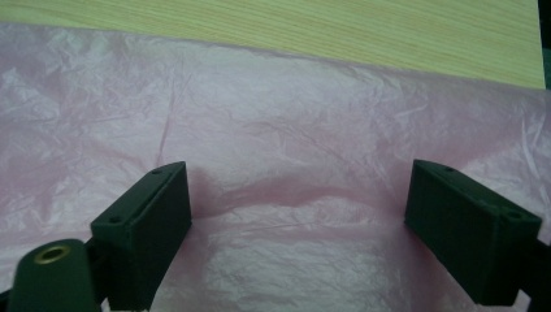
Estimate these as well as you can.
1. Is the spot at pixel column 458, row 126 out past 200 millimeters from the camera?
no
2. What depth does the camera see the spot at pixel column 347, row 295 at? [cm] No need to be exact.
Around 9 centimeters.
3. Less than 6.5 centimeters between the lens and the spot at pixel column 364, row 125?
no
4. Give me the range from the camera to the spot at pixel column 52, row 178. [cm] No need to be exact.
11 centimeters, roughly.
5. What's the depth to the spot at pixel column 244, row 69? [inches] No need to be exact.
About 5 inches from the camera.
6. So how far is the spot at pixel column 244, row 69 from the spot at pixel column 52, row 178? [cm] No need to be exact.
About 9 centimeters.
